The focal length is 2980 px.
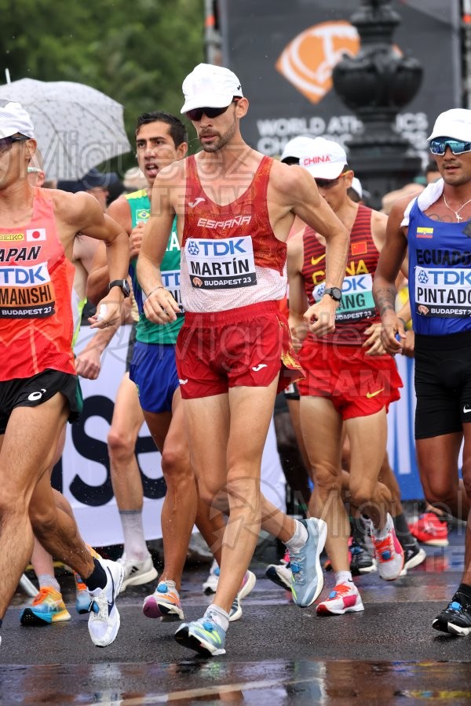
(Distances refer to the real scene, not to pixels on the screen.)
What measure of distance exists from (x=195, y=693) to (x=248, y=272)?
2.75 meters

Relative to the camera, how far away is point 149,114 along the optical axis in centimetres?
1719

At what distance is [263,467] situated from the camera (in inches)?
789

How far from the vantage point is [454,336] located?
14.5 meters

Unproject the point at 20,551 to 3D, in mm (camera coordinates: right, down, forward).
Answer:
(-920, 846, 12727)

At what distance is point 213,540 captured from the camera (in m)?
15.5

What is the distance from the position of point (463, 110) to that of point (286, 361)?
1.71 metres

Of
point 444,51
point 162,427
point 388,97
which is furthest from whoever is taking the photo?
point 444,51

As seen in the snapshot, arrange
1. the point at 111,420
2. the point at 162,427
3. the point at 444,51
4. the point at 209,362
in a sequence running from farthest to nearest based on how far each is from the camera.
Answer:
the point at 444,51 > the point at 111,420 > the point at 162,427 > the point at 209,362

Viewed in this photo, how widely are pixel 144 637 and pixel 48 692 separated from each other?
2.53 m

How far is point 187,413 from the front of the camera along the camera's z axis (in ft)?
45.5

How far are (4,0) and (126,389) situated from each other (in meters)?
55.3

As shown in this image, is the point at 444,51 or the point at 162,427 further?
the point at 444,51

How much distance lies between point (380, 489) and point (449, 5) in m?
42.1

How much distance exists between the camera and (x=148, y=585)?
18.2 meters

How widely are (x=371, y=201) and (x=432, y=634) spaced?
819 inches

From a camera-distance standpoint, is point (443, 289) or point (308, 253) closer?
point (443, 289)

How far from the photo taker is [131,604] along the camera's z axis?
1683cm

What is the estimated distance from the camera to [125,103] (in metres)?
77.9

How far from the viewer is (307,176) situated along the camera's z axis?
13930mm

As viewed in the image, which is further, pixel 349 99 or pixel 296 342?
pixel 349 99

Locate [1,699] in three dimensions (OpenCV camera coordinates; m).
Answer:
(-0.92, 1.36, 11.66)

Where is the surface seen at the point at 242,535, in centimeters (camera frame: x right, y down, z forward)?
(3, 80, 1309)
